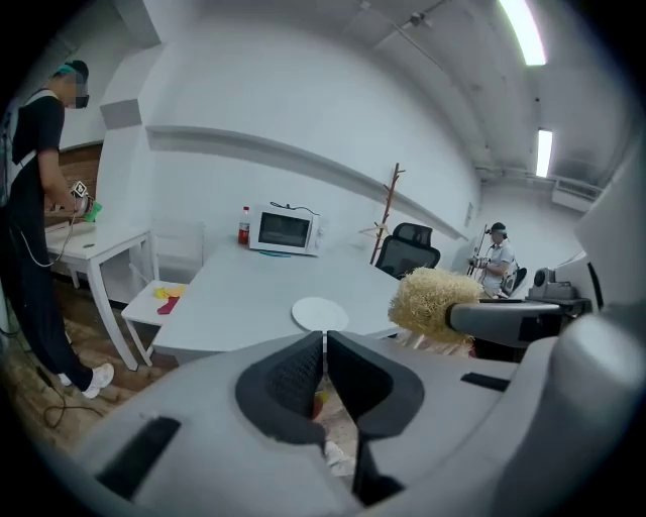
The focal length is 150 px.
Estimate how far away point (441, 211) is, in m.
1.99
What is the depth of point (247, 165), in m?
1.00
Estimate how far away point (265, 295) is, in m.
0.43
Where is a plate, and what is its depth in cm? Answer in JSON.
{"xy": [319, 313], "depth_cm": 40.0}
